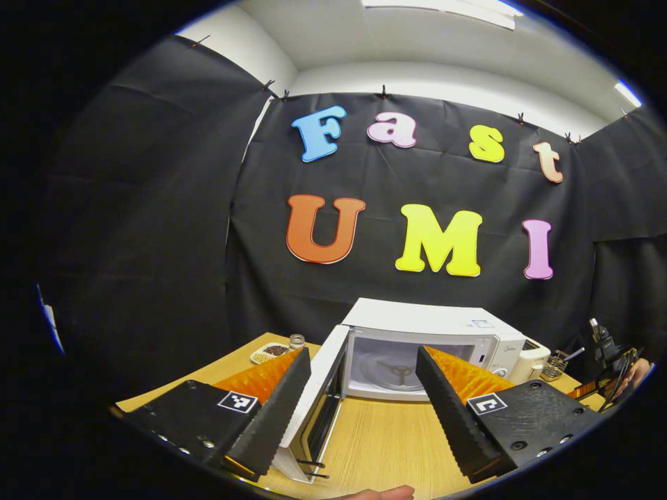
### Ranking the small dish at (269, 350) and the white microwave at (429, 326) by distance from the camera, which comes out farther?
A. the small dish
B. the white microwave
A.

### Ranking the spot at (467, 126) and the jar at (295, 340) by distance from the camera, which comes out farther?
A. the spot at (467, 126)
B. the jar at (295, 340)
A.

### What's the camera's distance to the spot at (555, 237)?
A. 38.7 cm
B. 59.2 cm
B.

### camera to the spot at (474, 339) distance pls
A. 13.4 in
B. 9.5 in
A.

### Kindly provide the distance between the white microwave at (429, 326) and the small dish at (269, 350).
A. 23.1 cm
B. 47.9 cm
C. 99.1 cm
B.

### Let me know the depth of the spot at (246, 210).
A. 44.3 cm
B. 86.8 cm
B.

